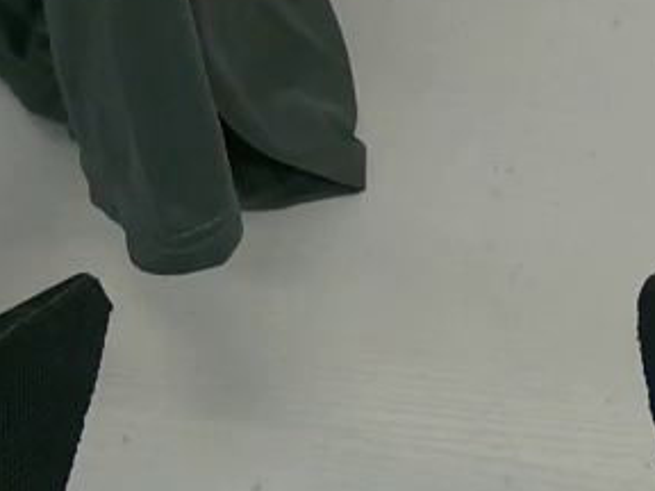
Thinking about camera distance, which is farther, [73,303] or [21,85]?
[21,85]

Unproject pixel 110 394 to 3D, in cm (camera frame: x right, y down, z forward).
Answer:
(-9.7, 6.6, 41.4)

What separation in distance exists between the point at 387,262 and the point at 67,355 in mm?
318

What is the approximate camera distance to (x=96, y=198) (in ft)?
1.102

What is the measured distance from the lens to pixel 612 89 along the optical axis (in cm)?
49.8

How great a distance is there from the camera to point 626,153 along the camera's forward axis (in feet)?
1.596

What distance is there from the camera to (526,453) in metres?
0.427

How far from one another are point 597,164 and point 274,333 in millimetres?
201

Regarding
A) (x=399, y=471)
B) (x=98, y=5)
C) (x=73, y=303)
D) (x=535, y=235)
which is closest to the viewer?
(x=73, y=303)

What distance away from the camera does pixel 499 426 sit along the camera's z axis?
0.429 meters

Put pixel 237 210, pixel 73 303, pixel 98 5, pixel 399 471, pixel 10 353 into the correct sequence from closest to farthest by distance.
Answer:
pixel 10 353 → pixel 73 303 → pixel 98 5 → pixel 237 210 → pixel 399 471

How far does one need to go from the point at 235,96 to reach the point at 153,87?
0.365ft

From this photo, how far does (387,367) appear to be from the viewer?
0.432 m

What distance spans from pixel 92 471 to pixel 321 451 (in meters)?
0.101

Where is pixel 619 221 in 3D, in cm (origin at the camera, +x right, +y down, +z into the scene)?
(16.0, -1.3, 47.2)

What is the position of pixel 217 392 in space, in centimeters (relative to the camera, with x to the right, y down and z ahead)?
(-5.0, 6.7, 41.9)

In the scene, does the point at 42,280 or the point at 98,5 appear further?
the point at 42,280

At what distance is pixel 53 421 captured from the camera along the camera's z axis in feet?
0.445

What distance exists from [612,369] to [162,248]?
261 millimetres

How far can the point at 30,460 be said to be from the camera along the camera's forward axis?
128 mm

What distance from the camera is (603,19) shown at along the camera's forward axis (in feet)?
1.687

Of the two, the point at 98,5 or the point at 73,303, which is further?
the point at 98,5

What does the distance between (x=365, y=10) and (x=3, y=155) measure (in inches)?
8.10
